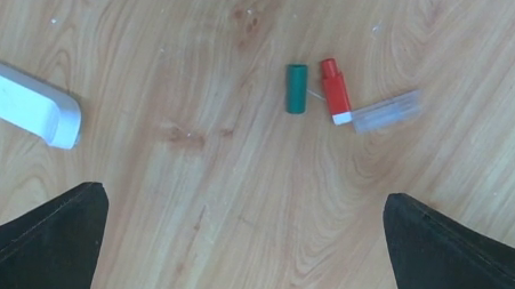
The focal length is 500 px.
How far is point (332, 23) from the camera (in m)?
0.302
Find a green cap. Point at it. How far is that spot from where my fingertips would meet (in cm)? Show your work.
Where the fingertips would meet: at (241, 196), depth ≈ 14.9 cm
Green cap: at (297, 72), depth ≈ 30.5 cm
Forward = object depth - fingertip depth = 30.5 - 14.9 = 15.6 cm
Right of the fingertips ≈ 3.4 cm
Down from the fingertips ≈ -5.7 cm
Distance = √(forward² + right² + down²) = √(15.6² + 3.4² + (-5.7)²) = 17.0 cm
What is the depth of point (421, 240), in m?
0.115
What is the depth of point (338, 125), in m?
0.319
